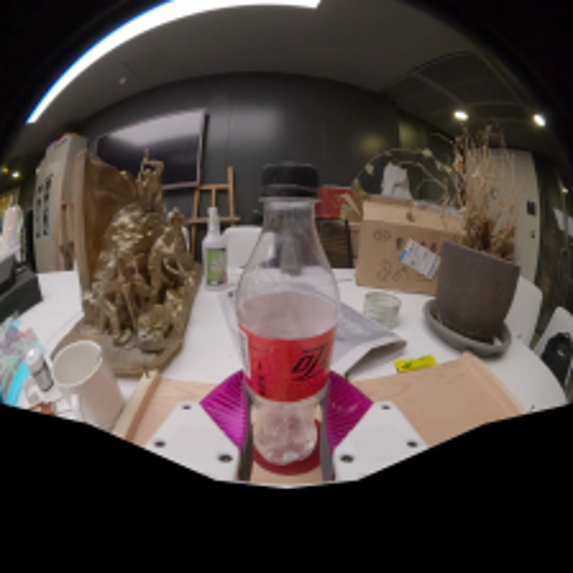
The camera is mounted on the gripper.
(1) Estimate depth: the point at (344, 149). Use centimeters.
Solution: Approximately 200.8 cm.
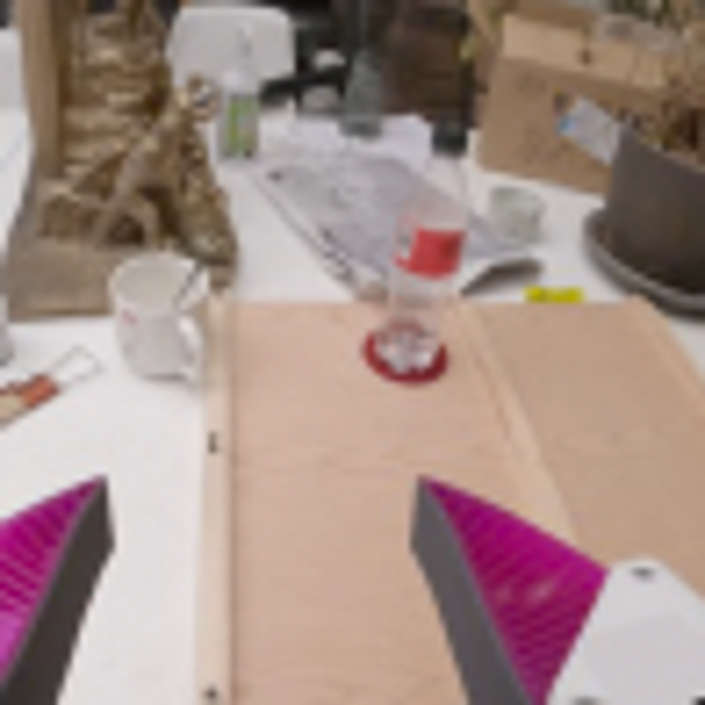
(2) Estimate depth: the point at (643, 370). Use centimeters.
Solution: Approximately 67.8 cm.
